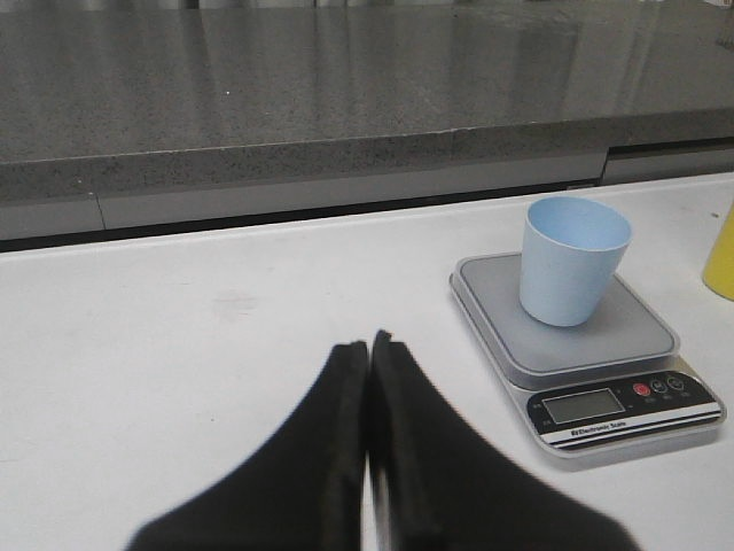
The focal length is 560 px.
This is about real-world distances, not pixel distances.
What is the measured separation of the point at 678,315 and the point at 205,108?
532 mm

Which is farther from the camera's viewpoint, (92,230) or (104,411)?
(92,230)

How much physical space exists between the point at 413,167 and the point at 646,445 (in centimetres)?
36.1

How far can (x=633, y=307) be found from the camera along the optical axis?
46.8 cm

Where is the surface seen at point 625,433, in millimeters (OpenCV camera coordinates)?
(174, 124, 383)

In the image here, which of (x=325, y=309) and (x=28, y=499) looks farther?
(x=325, y=309)

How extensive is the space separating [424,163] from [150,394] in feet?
1.20

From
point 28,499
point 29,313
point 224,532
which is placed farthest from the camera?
point 29,313

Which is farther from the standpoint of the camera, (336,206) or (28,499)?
(336,206)

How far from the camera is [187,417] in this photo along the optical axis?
1.344 ft

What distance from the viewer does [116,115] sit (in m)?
0.62

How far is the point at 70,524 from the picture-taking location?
34.3 cm

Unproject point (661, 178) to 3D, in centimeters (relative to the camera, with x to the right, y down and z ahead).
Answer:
(38.6, -9.4, 74.7)

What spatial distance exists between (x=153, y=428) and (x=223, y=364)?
0.07 m

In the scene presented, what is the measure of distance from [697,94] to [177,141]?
2.092 feet

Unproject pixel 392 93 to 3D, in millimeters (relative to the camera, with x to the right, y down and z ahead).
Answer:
(31, -195, 702)

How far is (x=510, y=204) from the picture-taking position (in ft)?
2.21

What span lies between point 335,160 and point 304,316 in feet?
0.60

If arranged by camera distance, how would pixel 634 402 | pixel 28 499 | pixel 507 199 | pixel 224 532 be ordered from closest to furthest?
pixel 224 532 → pixel 28 499 → pixel 634 402 → pixel 507 199

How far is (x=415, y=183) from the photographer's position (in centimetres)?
65.4

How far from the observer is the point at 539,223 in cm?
44.5

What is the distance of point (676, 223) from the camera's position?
64.8 centimetres

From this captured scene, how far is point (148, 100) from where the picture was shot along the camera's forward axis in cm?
66.0
